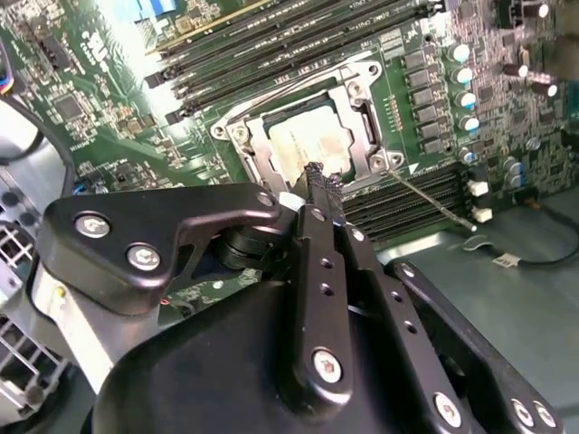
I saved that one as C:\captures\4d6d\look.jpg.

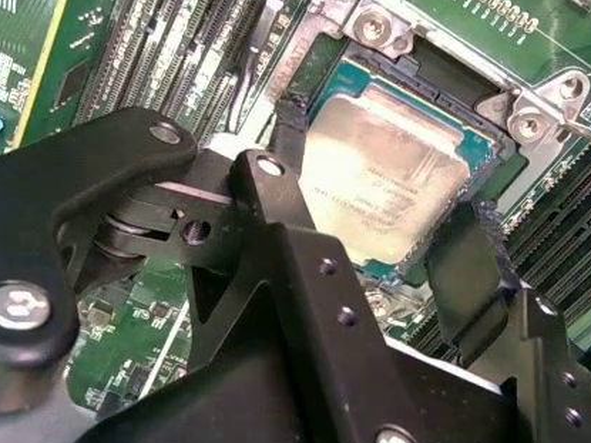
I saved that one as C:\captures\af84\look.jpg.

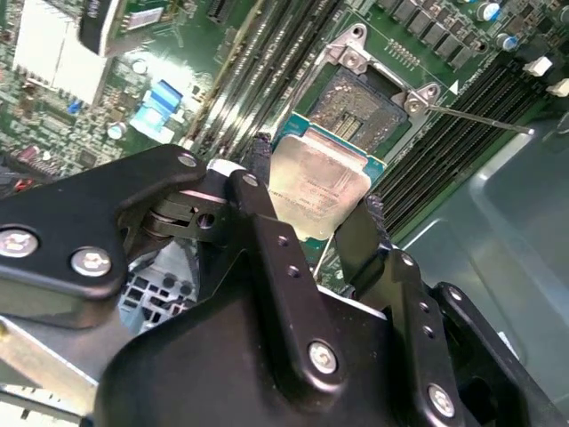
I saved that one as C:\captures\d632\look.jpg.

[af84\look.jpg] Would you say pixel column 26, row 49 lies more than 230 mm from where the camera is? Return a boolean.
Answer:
false
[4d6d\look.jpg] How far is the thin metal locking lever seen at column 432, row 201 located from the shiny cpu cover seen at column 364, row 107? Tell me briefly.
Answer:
I'd say 79 mm.
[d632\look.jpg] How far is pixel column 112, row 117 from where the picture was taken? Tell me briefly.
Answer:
218 mm.
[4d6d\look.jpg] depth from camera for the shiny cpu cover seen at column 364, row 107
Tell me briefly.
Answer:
Somewhere near 205 mm.
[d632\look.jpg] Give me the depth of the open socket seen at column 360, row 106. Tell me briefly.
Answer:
Looks like 209 mm.
